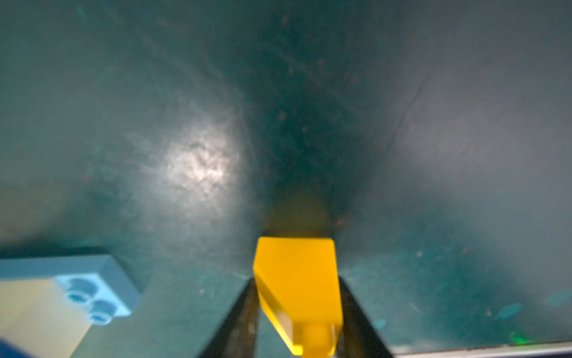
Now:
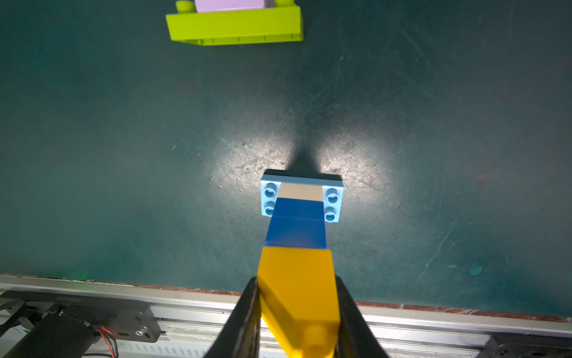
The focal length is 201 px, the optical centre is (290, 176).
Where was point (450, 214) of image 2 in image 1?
hidden
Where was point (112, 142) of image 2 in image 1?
out of view
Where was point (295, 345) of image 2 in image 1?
moved
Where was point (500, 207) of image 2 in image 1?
[383, 254]
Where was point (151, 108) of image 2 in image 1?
out of view
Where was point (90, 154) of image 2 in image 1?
out of view
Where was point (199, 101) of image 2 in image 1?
out of view
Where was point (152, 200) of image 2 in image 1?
out of view
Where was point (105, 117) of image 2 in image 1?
out of view
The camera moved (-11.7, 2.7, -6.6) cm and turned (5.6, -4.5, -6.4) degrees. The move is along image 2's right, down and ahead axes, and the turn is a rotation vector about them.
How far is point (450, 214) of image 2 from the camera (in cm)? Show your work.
Match in image 1: hidden, so can't triangulate
Depth by eye: about 16.4 cm
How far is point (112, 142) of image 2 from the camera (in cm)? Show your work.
Match in image 1: out of view, so can't triangulate
Depth by eye: about 16.4 cm
